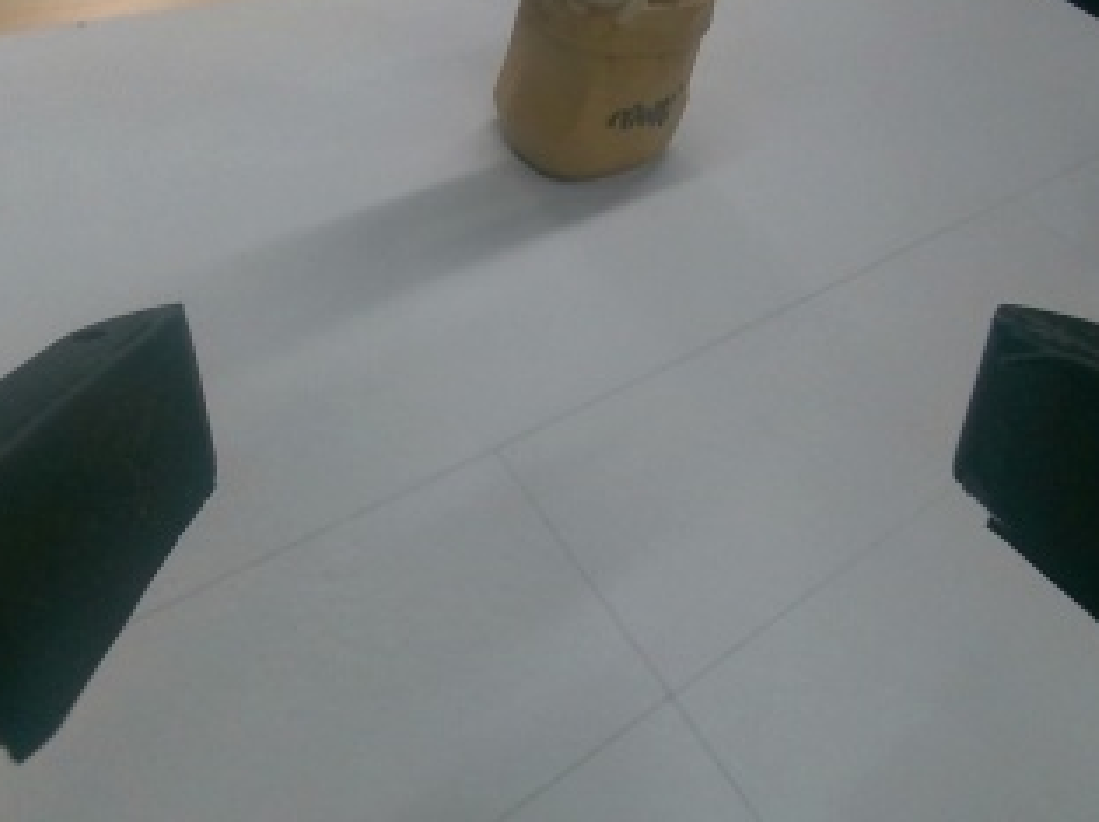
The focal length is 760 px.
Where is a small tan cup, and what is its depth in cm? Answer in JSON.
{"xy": [593, 78], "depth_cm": 29.7}
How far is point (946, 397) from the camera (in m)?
0.29
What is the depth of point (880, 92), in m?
0.42
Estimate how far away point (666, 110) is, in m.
0.32
